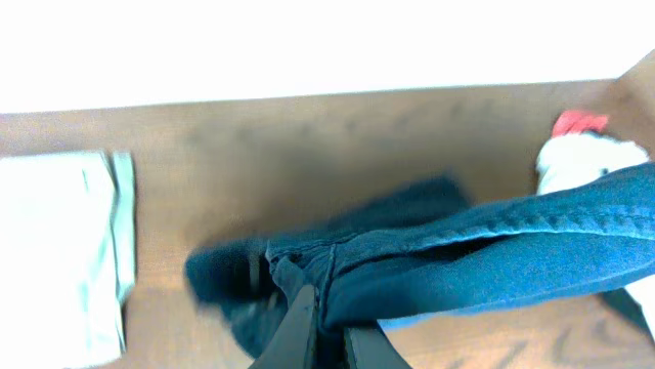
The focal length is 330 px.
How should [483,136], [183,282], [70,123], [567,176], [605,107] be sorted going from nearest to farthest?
[183,282]
[70,123]
[567,176]
[483,136]
[605,107]

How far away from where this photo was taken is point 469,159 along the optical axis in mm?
663

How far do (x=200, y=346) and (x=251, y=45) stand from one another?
0.46 meters

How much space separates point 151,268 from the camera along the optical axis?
47.8 cm

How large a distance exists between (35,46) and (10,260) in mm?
301

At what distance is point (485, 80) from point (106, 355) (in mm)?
863

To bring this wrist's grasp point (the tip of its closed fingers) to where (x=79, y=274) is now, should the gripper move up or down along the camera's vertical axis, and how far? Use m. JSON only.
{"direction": "down", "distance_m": 0.082}

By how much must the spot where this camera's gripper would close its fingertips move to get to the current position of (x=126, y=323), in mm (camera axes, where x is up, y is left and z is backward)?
(-151, 271, -345)

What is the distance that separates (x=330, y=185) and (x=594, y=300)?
1.613 feet

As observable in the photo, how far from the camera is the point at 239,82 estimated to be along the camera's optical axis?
607 mm

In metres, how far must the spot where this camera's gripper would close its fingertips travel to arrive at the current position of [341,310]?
0.03

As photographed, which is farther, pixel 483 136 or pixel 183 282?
pixel 483 136

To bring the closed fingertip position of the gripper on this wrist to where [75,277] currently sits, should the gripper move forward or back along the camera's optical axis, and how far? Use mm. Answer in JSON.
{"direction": "forward", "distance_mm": 328}

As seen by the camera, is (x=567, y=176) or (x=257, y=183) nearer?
(x=257, y=183)

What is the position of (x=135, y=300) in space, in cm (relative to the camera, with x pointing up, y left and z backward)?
(-15.9, 26.8, -45.4)

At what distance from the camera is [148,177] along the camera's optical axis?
543 millimetres

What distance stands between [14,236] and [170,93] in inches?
12.22

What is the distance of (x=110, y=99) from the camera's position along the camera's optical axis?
1.904 feet

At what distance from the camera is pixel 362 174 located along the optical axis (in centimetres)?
60.8

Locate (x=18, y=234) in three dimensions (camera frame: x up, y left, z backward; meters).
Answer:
(-0.067, 0.427, -0.452)

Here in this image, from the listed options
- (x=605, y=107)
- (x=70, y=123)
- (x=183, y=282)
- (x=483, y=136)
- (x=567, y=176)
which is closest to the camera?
(x=183, y=282)

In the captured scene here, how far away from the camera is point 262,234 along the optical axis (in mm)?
527

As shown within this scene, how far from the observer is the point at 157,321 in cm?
44.7

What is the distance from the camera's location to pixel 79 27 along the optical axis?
1.516ft

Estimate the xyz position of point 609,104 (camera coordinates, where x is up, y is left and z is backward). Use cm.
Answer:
(20.2, -69.5, -81.6)

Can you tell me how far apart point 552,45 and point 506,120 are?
0.19 meters

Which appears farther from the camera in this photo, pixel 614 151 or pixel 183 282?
pixel 614 151
